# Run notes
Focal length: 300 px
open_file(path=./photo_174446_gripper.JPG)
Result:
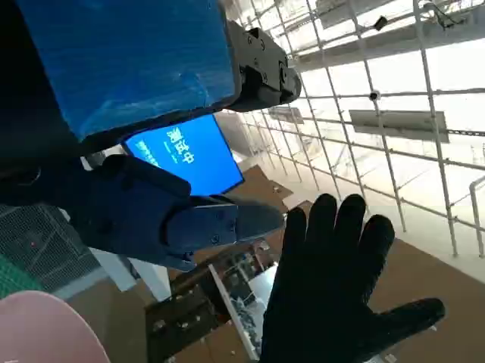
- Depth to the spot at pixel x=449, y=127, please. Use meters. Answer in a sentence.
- The spot at pixel x=449, y=127 sits about 2.63 meters away.
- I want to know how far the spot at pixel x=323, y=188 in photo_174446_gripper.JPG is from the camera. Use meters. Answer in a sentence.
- It's roughly 4.89 meters from the lens.
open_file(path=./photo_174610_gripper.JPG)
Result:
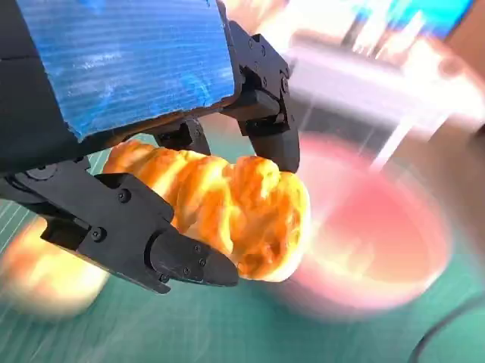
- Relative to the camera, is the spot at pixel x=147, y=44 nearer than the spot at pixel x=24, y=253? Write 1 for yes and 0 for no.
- 1
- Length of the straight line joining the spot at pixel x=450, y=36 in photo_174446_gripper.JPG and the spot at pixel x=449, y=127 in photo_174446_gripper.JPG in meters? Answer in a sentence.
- The distance is about 0.81 meters.
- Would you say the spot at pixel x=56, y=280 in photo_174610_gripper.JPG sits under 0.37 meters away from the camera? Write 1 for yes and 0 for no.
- 1
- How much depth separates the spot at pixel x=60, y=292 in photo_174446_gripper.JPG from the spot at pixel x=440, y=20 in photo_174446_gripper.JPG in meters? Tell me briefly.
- Estimated 1.22 meters.
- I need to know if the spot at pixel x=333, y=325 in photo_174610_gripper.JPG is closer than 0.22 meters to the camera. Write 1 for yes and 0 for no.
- 0
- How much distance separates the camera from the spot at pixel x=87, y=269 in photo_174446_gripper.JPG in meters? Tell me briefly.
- Depth: 0.97 meters.
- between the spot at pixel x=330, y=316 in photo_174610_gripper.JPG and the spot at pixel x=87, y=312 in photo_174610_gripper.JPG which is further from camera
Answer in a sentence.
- It's the spot at pixel x=330, y=316 in photo_174610_gripper.JPG.
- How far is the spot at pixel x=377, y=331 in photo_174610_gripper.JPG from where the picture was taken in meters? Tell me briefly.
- 0.31 meters or so.
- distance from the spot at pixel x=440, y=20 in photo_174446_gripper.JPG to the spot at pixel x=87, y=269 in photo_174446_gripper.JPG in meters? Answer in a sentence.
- That's roughly 2.72 meters.
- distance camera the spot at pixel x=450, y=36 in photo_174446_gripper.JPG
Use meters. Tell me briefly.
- Close to 2.17 meters.
